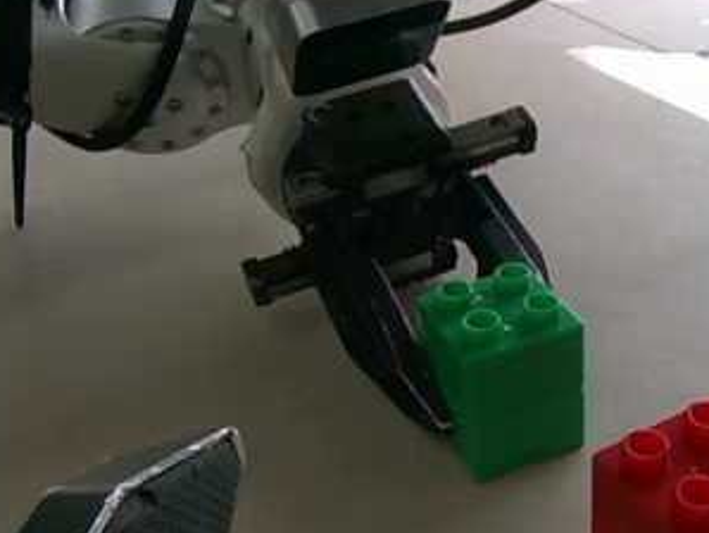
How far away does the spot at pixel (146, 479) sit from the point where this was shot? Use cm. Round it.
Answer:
8 cm
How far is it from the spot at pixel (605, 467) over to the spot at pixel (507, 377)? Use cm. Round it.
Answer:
4 cm
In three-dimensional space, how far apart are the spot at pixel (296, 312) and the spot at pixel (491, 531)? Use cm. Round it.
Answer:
11 cm
